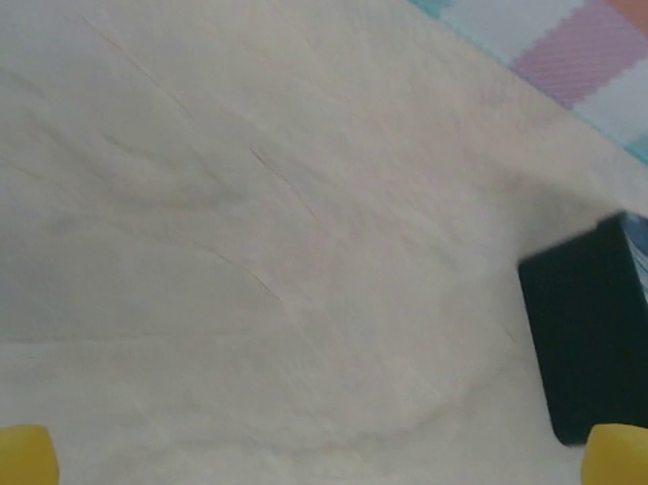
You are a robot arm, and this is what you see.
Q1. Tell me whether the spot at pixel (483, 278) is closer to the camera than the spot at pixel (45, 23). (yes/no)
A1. No

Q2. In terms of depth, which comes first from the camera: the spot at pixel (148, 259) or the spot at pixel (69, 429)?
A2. The spot at pixel (69, 429)

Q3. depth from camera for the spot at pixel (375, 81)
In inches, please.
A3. 14 inches

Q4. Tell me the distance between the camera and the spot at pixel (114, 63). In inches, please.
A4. 10 inches

